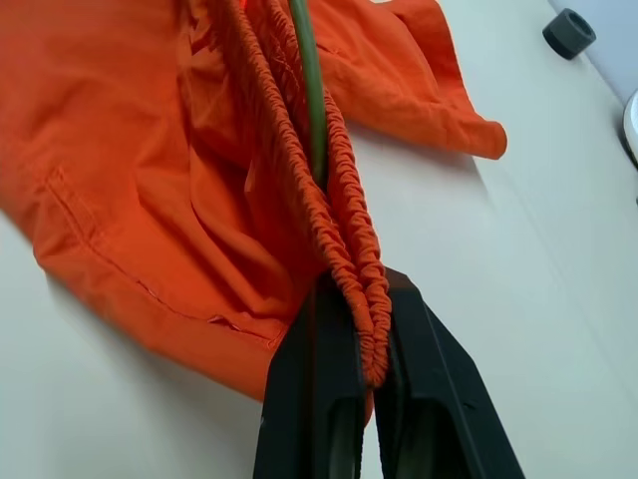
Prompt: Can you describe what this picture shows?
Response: A black gripper is pinching the gathered edge of an orange garment spread on a white surface, with a green strip visible inside the fold and a small dark cylinder in the corner.

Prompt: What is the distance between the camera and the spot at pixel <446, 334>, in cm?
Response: 6.7 centimetres

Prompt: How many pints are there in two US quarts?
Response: Four pints

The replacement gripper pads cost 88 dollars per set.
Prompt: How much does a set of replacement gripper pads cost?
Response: A set costs 88 dollars.

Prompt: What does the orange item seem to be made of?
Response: Woven fabric

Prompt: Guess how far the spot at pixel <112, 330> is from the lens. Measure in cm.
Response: 15.1 centimetres

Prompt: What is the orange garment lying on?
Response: A white surface

